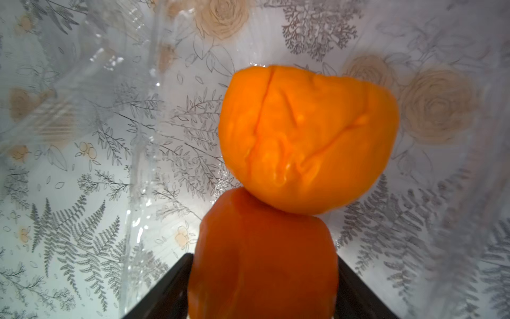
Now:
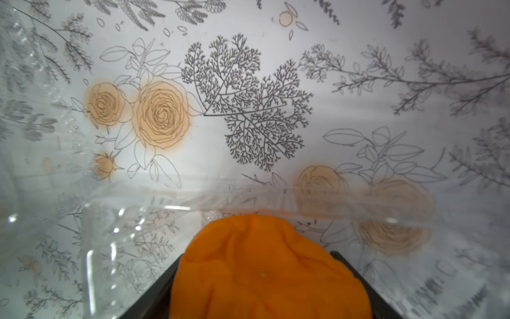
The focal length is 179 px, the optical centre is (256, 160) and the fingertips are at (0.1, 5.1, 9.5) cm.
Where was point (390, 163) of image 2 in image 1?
[440, 53]
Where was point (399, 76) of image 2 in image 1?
out of view
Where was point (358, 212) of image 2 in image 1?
[402, 99]
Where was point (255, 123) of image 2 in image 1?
[313, 14]
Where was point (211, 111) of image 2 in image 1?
[270, 2]
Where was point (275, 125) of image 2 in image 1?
[332, 16]
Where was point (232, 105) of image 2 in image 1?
out of view
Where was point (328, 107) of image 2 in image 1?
out of view
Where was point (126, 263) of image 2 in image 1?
[175, 149]
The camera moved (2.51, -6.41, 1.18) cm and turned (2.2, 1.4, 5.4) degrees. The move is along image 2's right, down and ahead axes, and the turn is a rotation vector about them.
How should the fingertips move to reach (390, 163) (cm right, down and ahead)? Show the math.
Match in image 1: (440, 53)
Lens distortion: small
With the camera's turn undone = (440, 53) rotated by (-2.2, -1.4, -5.4) degrees = (417, 49)
Parallax in y = 49 - 163 = -114 px
Pixels from centre = 49 - 160 = -111 px
Depth = (focal length * move down - pixels from centre * move ahead) / parallax = (179 * (-6.41) - (-111) * 1.18) / (-114) = (-1147.39 - (-130.98)) / (-114) = -1016.41 / (-114) = 8.9 cm
Right of the camera = (x - centre x) * depth / focal length = (390 - 256) * 8.9 / 179 = 6.7 cm
Down from the camera = (y - centre y) * depth / focal length = (163 - 160) * 8.9 / 179 = 0.1 cm
From the fingertips = (right, down, depth) - fingertips = (6.7, 0.1, 8.9) - (0.1, 5.1, 9.5) = (6.6, -5.0, -0.6) cm
Between the fingers? no
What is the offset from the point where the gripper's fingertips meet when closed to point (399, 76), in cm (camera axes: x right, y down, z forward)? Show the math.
Match in image 1: out of view, so can't triangulate
Depth ~ 9.2 cm
Right of the camera ~ 7.3 cm
Down from the camera ~ -4.0 cm
From the fingertips = (right, down, depth) - fingertips = (7.3, -4.0, 9.2) - (0.1, 5.1, 9.5) = (7.2, -9.1, -0.3) cm
Between the fingers? no
